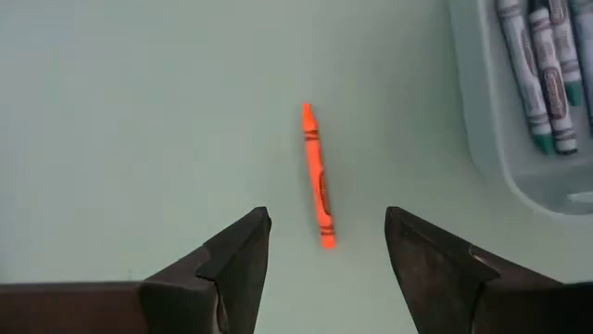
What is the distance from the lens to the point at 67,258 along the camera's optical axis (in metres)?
0.217

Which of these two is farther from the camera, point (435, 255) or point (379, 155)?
point (379, 155)

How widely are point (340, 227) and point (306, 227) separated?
0.86 inches

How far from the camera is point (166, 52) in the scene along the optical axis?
0.199 m

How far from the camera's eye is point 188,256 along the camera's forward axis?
0.070m

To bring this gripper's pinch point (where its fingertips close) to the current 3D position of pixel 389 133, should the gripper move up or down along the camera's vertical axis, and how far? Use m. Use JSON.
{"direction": "up", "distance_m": 0.041}

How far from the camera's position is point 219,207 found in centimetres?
20.0

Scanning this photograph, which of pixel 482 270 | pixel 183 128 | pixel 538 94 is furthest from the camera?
pixel 183 128

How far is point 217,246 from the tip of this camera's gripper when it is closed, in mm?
46

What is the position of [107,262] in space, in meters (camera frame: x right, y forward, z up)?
(-0.138, 0.213, -0.066)

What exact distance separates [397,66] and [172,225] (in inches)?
7.05

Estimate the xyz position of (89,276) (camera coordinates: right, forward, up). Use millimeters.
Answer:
(-152, 216, -77)

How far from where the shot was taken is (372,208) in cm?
18.7

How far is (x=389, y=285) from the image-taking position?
0.612ft

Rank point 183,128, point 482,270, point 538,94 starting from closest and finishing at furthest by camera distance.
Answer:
point 482,270
point 538,94
point 183,128

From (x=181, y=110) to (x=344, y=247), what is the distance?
139 mm

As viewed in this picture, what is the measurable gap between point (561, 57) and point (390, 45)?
91mm

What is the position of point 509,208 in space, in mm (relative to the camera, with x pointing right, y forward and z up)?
(124, 176, -23)

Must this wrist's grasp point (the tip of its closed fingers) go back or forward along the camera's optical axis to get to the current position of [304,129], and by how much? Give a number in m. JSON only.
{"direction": "forward", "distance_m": 0.077}

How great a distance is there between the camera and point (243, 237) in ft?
0.261

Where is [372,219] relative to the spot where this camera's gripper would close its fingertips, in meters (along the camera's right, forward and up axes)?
(0.036, 0.077, -0.012)

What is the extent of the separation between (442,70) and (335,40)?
0.066 m

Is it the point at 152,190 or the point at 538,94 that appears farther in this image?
the point at 152,190

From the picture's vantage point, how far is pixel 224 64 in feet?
0.638

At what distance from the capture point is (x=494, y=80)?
0.540ft

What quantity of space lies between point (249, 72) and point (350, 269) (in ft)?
0.462

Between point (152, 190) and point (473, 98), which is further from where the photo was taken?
point (152, 190)
